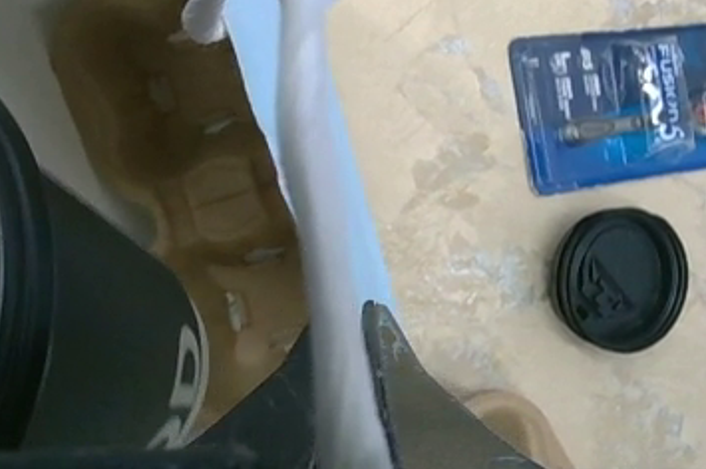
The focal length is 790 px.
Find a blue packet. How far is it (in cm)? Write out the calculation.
Position in the image: (637, 104)
Opposite edges: (623, 31), (646, 175)
Size in pixels = sqrt((646 - 623)^2 + (175 - 31)^2) = 146 px
Actual size ≈ 9.9 cm
Distance from the camera = focal length * actual size / size in pixels = 790 * 9.9 / 146 = 53.6 cm
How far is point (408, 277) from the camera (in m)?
0.475
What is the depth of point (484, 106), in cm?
49.8
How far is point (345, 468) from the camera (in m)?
0.079
